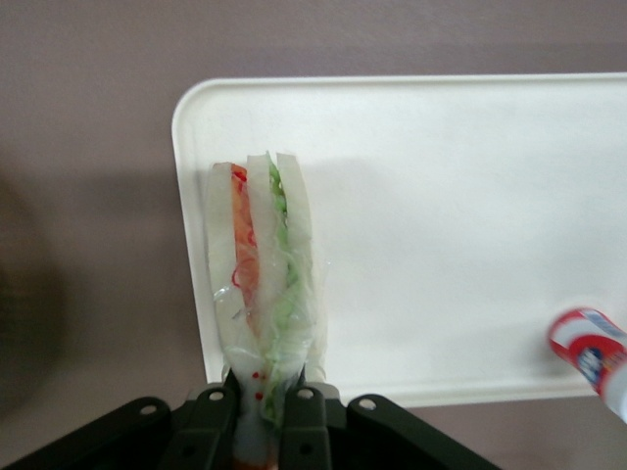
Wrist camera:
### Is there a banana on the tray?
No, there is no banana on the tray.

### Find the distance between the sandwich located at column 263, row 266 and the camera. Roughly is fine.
14 centimetres

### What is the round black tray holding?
The tray is white and rectangular, not round and black

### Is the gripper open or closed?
Closed on a wrapped sandwich

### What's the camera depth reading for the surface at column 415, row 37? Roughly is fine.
25 centimetres

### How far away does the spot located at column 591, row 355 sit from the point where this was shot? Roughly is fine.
29 centimetres

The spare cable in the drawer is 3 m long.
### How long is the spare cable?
The spare cable is 3 m long.

